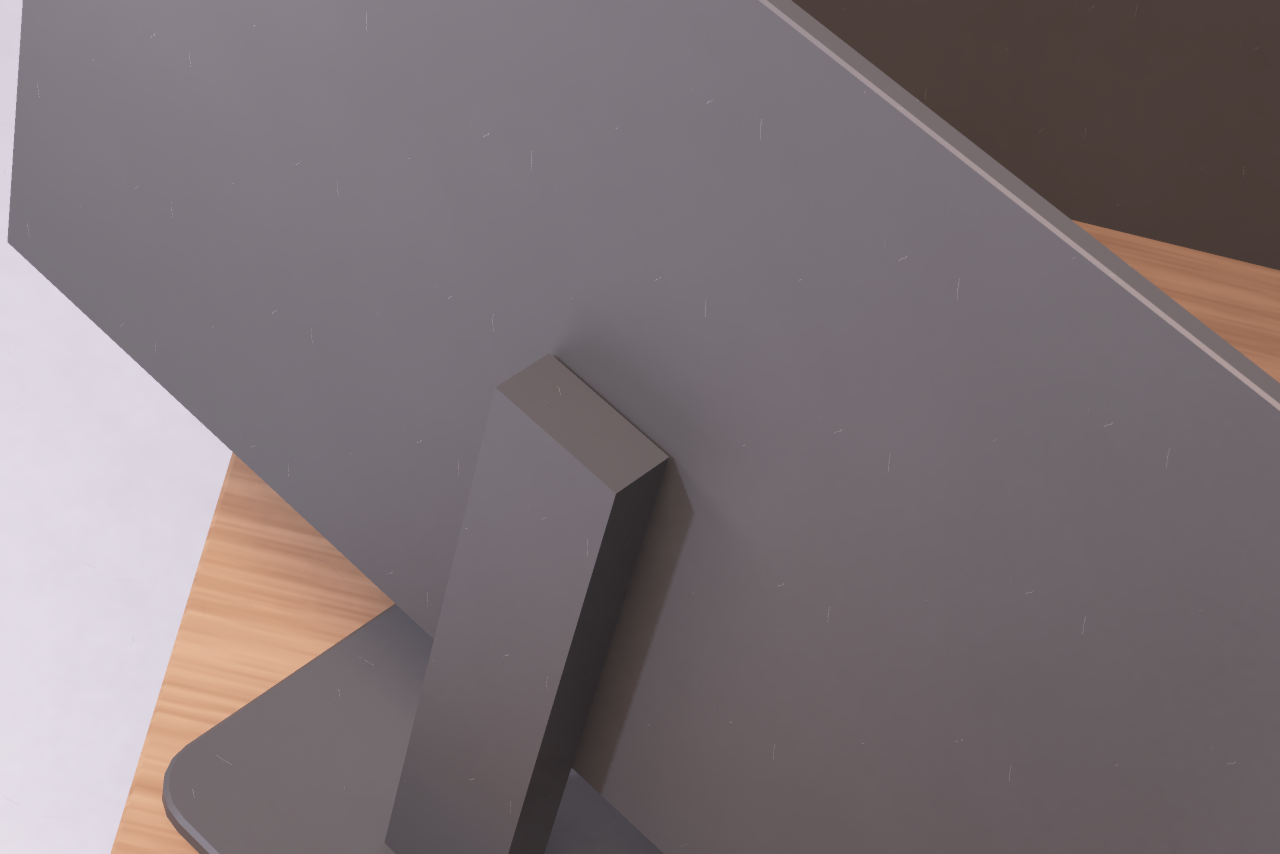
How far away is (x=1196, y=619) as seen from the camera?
0.876 metres

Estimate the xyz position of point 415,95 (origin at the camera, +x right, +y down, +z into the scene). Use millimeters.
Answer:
(-72, -107, 1017)

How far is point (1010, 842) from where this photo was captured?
983 millimetres

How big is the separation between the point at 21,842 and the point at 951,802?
1.311m

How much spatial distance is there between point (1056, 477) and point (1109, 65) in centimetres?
60.8

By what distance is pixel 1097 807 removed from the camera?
0.945 m

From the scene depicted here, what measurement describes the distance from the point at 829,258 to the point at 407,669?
415mm

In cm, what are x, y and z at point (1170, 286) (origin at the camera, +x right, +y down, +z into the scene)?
(25.5, -6.8, 151.8)

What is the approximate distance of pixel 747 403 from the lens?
3.187 feet

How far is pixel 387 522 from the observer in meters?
1.154

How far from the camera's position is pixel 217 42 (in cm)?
108.3

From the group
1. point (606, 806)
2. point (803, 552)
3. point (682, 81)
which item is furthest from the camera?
point (606, 806)

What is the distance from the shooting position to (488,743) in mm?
1125

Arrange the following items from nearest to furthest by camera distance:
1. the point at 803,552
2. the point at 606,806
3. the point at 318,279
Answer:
1. the point at 803,552
2. the point at 318,279
3. the point at 606,806

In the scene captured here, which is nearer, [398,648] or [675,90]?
[675,90]

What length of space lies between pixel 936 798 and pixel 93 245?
41.4cm

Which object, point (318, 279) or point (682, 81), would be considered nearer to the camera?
point (682, 81)

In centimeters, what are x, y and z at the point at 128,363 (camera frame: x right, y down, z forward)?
(-40.3, -5.0, 248.1)

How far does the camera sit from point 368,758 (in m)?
1.240

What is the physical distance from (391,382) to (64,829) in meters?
1.171

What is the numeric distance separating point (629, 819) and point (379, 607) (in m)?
0.207

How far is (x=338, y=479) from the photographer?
1164mm
